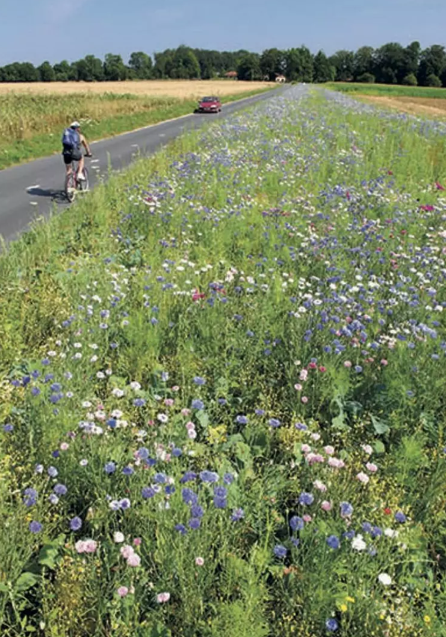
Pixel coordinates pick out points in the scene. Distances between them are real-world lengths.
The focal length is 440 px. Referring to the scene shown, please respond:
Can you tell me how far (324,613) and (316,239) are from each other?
510cm

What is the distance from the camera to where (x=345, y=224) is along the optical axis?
727 cm

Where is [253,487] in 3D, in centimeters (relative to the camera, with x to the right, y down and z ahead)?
(19, 105, 271)

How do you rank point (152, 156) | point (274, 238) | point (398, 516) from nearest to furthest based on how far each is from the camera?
point (398, 516) → point (274, 238) → point (152, 156)

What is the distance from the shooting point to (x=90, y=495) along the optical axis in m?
2.73

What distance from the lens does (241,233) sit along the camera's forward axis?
22.7ft

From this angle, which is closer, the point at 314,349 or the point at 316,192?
the point at 314,349

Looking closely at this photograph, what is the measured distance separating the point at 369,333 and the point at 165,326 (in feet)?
6.67

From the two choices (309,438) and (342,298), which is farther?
(342,298)

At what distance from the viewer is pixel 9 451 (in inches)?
117

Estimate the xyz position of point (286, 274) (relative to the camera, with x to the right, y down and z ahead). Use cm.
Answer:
(73, -50, 502)

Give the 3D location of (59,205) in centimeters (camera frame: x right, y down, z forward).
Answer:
(-380, -263, 1011)

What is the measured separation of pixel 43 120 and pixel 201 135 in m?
9.53

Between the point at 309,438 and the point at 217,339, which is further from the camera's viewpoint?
the point at 217,339

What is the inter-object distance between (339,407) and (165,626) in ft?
6.63

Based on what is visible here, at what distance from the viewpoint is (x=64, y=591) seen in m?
2.13

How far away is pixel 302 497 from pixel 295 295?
2950 mm

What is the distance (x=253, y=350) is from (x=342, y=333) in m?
0.82

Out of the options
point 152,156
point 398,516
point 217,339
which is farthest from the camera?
point 152,156

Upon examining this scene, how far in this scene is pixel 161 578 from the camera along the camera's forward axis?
2129 mm

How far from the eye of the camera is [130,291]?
5.09 m

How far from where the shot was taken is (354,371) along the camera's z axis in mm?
3792

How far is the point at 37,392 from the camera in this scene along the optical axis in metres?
2.86
